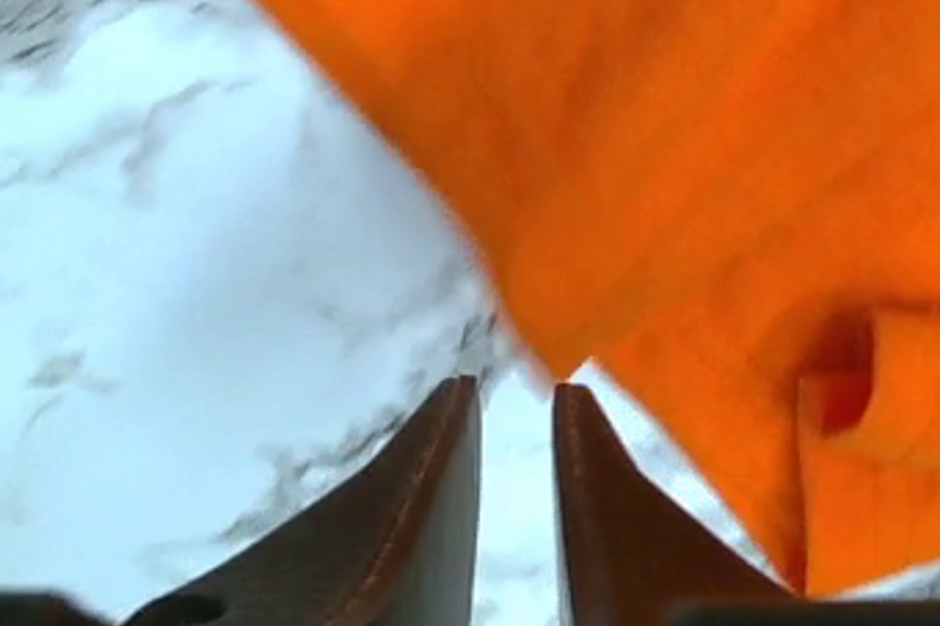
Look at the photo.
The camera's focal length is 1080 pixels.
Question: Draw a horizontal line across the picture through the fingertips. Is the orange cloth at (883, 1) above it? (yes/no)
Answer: yes

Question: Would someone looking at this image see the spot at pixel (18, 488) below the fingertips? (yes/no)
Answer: yes

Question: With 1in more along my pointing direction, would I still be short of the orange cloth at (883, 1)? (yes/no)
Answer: yes

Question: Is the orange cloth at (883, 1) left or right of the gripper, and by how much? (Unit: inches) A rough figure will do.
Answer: right by 2in

